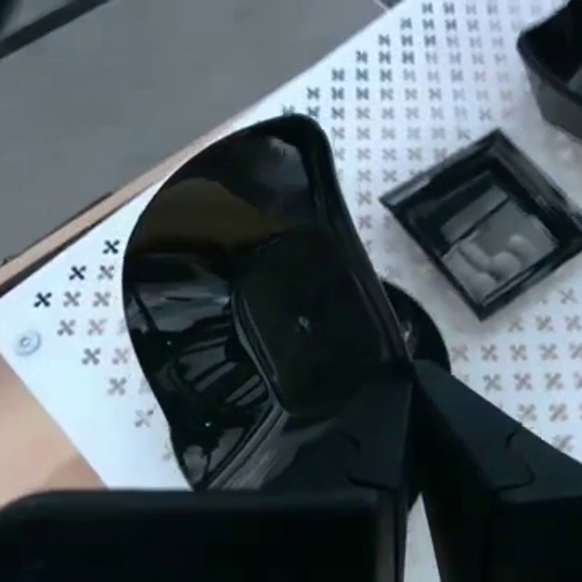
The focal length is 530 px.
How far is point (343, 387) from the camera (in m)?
0.12
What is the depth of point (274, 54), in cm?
153.8
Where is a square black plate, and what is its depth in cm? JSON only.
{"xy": [498, 227], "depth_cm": 21.0}
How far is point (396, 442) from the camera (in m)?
0.07
